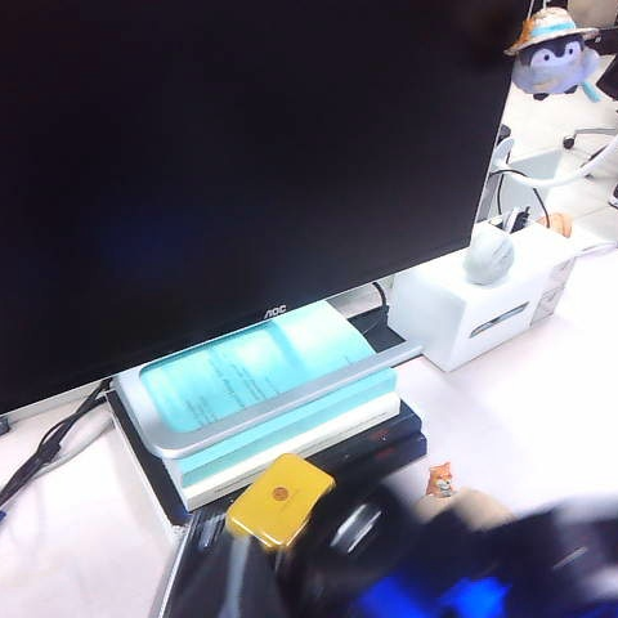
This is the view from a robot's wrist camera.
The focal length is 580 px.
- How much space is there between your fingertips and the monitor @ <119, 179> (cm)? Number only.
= 35.1
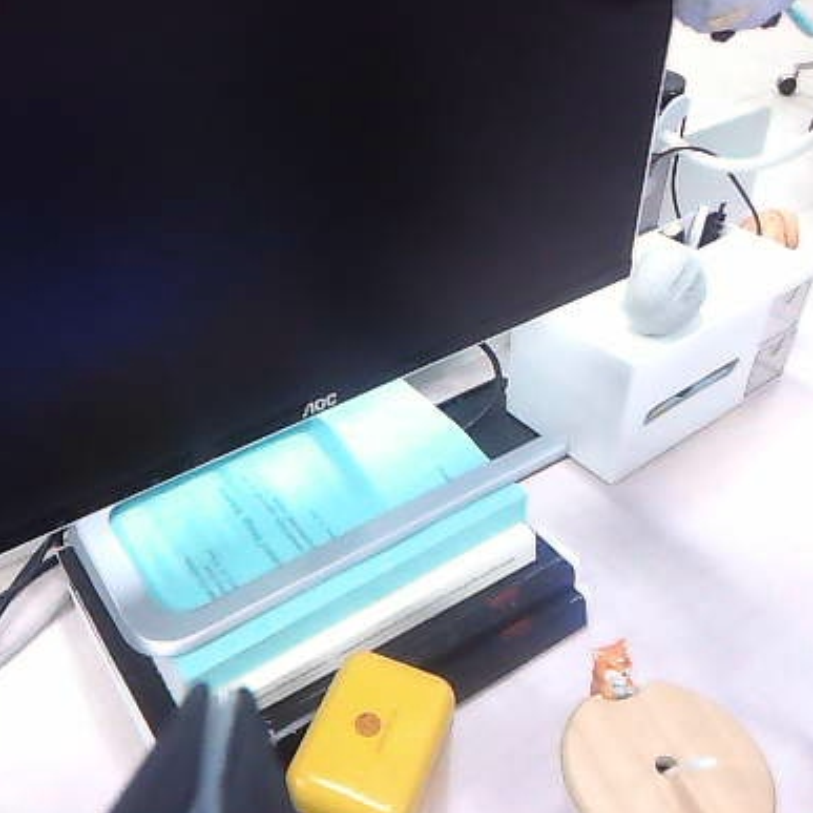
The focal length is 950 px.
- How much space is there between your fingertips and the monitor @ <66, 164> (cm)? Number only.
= 34.6
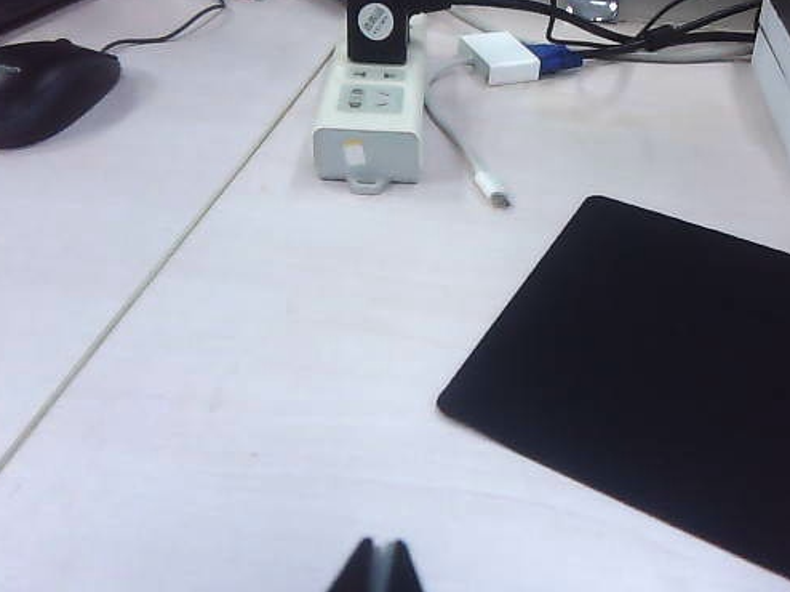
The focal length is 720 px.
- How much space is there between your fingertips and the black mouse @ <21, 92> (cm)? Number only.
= 40.2
